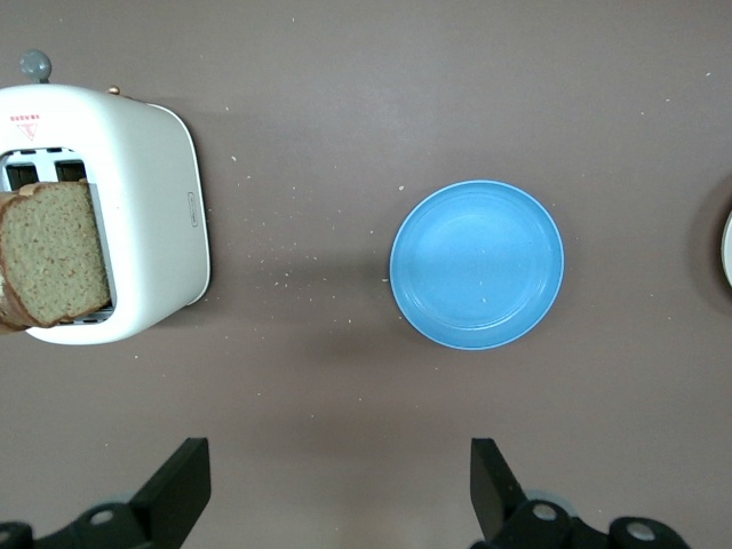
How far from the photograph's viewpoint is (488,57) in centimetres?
47.7

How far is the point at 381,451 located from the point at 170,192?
411 mm

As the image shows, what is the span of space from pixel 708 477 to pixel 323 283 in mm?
571

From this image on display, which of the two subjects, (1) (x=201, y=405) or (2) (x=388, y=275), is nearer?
(2) (x=388, y=275)

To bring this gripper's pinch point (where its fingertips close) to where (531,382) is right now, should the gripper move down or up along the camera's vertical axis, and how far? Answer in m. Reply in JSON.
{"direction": "down", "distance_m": 0.069}

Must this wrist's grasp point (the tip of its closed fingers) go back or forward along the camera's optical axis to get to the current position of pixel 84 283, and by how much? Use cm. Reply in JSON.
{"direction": "forward", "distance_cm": 20.4}

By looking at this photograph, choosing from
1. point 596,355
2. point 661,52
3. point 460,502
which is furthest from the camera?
point 460,502

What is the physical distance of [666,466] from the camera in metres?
0.58

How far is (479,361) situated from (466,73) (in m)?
0.34

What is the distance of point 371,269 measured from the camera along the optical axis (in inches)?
21.10

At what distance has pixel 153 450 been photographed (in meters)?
0.60

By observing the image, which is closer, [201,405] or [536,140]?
[536,140]

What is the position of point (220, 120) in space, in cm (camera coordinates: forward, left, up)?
(50.1, 17.0, 18.1)

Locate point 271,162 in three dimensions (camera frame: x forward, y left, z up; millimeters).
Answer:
(510, 113, 135)

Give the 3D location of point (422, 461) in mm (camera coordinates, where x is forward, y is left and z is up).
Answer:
(594, -71, -245)

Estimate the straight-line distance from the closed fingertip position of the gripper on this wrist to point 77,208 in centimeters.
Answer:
32.5

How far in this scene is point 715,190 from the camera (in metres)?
0.50

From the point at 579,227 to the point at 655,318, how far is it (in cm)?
15.3

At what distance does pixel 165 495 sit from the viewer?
0.12m

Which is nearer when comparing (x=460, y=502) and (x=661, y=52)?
(x=661, y=52)

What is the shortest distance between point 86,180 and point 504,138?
0.42 meters

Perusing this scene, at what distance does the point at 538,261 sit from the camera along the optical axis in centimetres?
51.7

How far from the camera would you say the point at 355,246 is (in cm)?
53.0

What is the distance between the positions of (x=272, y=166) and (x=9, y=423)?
1.676ft

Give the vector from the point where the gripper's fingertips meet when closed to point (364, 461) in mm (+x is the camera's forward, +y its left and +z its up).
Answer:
(433, -3, -183)

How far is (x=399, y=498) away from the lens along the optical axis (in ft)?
2.00

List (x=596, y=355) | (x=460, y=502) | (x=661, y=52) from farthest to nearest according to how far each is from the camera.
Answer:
1. (x=460, y=502)
2. (x=596, y=355)
3. (x=661, y=52)
